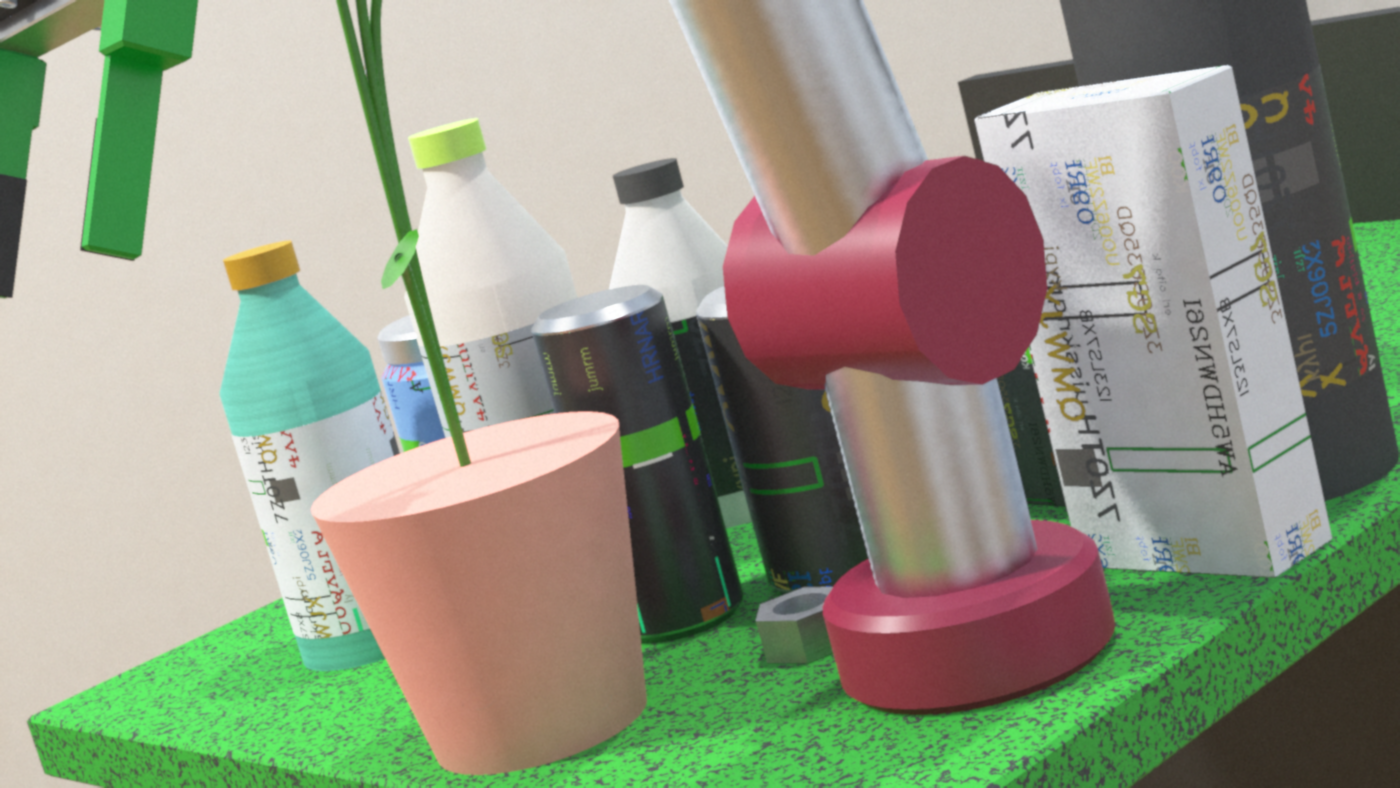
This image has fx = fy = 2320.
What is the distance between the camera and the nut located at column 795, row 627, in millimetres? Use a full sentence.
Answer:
The nut located at column 795, row 627 is at a depth of 837 mm.
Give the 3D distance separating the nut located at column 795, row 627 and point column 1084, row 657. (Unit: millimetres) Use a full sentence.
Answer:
The nut located at column 795, row 627 and point column 1084, row 657 sit about 120 mm from each other.
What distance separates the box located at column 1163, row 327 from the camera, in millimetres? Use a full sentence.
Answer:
Looking through the camera, the box located at column 1163, row 327 is about 798 mm away.
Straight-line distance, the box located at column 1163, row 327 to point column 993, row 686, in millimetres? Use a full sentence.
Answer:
The 3D distance between the box located at column 1163, row 327 and point column 993, row 686 comes to 143 mm.
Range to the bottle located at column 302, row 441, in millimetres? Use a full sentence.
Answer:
The bottle located at column 302, row 441 has a depth from the camera of 964 mm.
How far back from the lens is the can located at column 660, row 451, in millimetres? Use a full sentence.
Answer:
Relative to the camera, the can located at column 660, row 451 sits at a depth of 889 mm.
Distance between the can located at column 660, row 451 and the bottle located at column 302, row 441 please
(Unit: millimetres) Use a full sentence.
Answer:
The bottle located at column 302, row 441 lies at a distance from the can located at column 660, row 451 of about 168 mm.
